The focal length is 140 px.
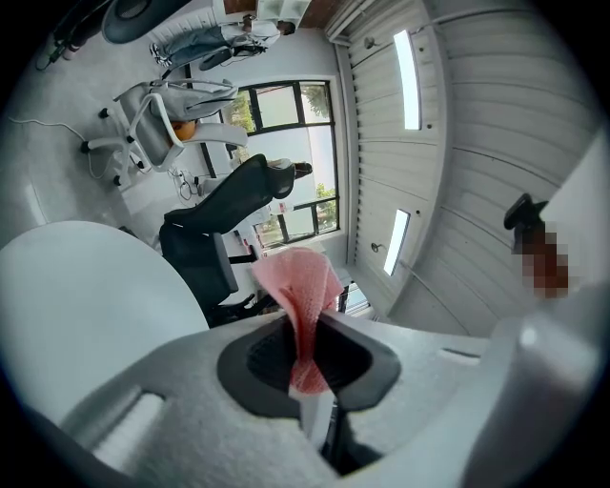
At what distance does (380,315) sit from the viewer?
295.8 cm

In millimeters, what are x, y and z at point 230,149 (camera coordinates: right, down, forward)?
(-1423, -1767, 2323)

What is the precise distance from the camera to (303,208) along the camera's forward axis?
3401 mm

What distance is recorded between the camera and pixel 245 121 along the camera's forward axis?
2196 millimetres

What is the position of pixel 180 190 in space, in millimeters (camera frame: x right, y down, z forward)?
(-1387, -568, 1276)

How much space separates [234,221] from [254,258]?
0.309m

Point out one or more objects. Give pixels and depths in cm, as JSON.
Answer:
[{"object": "cloth", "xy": [304, 285], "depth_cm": 9.1}]

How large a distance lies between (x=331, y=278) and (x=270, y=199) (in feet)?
3.508

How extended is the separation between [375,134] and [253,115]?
7.577ft

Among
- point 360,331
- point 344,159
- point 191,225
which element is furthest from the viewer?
point 344,159

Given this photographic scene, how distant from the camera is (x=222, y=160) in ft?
7.178

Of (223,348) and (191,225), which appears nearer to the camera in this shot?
(223,348)

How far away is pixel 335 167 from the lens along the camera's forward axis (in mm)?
3109

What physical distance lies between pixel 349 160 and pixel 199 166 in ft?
9.301

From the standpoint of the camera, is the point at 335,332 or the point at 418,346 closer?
the point at 418,346

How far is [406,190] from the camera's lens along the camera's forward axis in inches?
75.91

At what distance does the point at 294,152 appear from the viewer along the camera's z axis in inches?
107.45

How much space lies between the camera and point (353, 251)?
4.068 m
